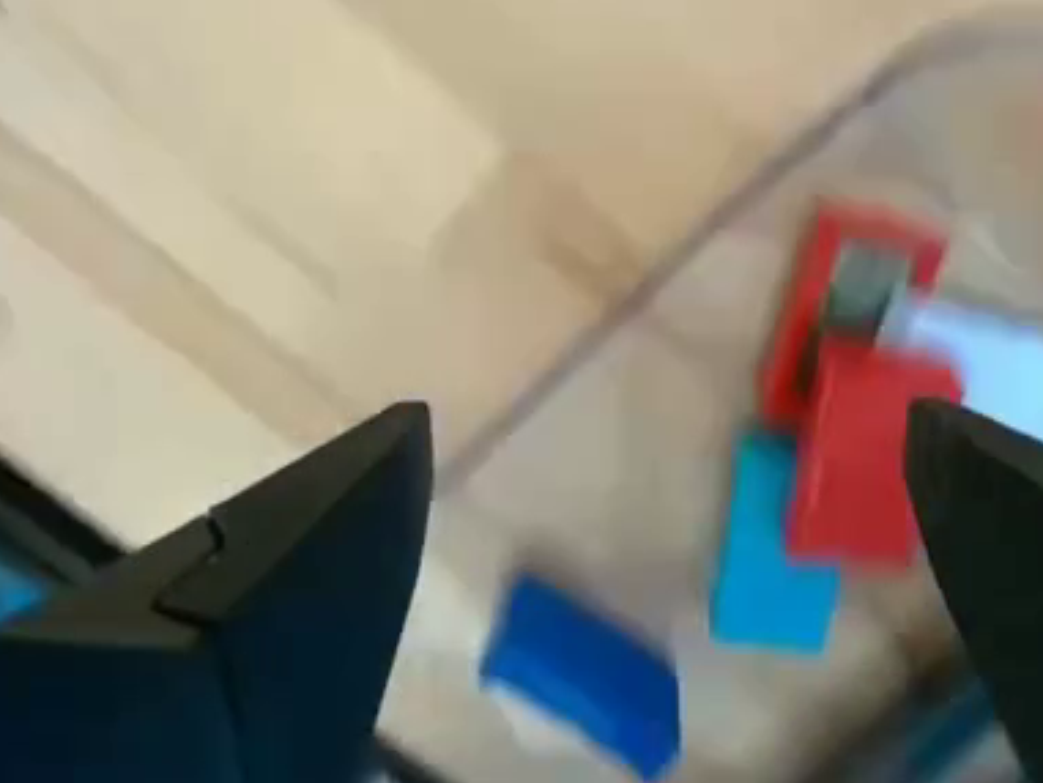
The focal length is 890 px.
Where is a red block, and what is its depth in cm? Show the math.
Pixel: (852, 516)
Opposite edges: (849, 563), (895, 355)
Span in the image = √((895 - 849)² + (563 - 355)²) = 213 px
True span ≈ 5.9 cm
Depth = focal length · true span / span in the image = 890 · 5.9 / 213 = 24.7 cm
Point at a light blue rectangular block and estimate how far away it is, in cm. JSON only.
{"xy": [773, 603], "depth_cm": 26.4}
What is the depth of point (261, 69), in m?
0.26
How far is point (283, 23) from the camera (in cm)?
25.2
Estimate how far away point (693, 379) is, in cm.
27.1
